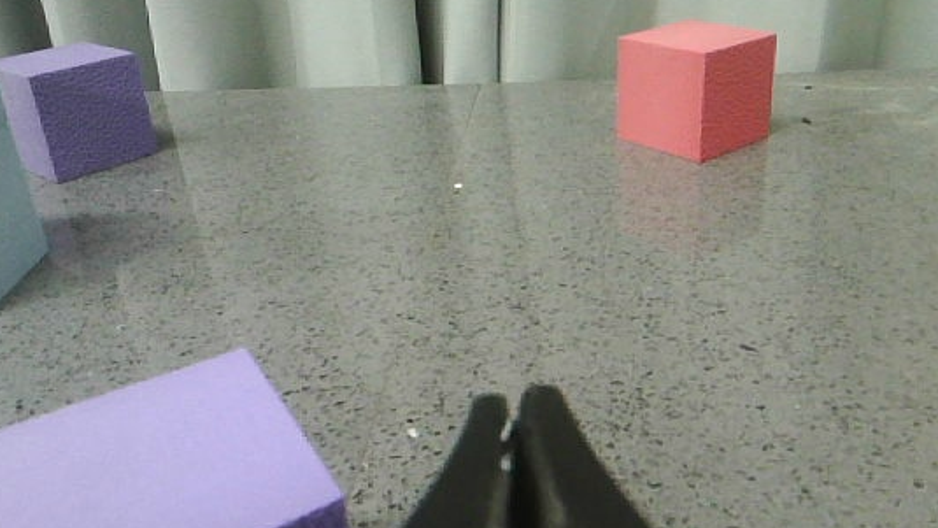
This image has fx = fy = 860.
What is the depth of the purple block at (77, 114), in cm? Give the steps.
Real span: about 7.5 cm
Edges: (61, 47), (92, 171)
Span in the image = sqrt((92 - 61)^2 + (171 - 47)^2) = 128 px
Depth = focal length * real span / span in the image = 860 * 7.5 / 128 = 50.4 cm
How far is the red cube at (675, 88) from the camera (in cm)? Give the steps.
Real span: about 8.5 cm
Edges: (617, 84), (771, 97)
Span in the image = sqrt((771 - 617)^2 + (97 - 84)^2) = 155 px
Depth = focal length * real span / span in the image = 860 * 8.5 / 155 = 47.2 cm
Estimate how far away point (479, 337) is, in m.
0.311
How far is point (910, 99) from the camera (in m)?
0.550
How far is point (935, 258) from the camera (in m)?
0.351
